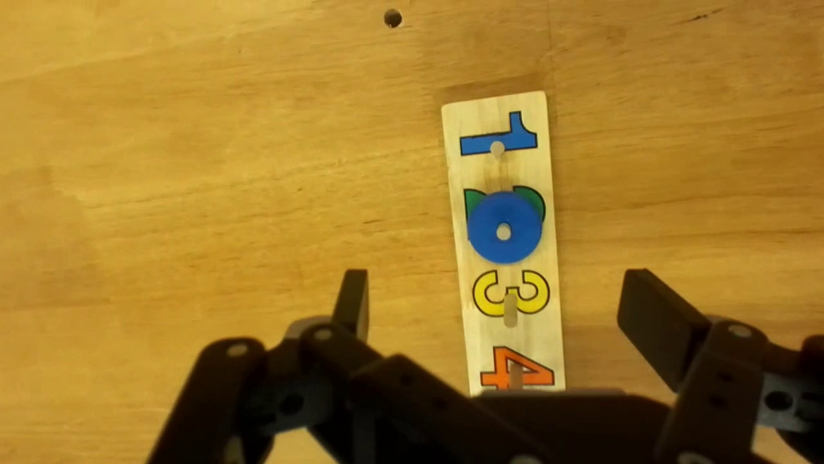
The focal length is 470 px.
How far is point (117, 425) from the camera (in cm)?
35.5
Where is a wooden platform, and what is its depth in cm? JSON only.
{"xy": [470, 173], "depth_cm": 25.9}
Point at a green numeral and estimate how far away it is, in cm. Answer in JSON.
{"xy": [532, 194], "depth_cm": 25.5}
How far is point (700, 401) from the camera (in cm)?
8.6
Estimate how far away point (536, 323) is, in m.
0.27
